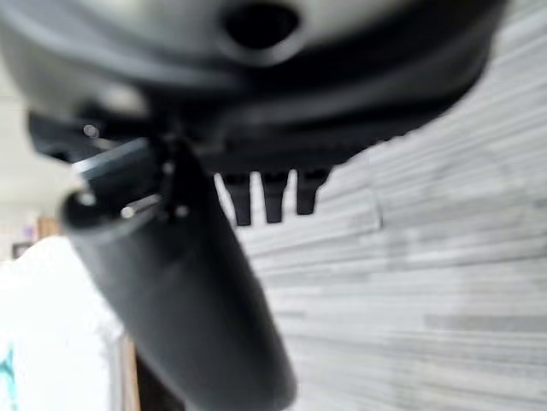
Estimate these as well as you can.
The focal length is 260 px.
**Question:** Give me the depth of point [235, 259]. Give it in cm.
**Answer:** 6.6 centimetres

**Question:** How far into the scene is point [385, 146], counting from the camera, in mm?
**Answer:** 561 millimetres

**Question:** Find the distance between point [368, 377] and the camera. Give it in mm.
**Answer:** 607 millimetres

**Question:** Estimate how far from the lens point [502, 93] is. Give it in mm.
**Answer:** 418 millimetres

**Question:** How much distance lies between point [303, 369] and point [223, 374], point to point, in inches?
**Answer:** 30.9 inches

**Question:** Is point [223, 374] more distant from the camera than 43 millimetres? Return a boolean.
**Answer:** true

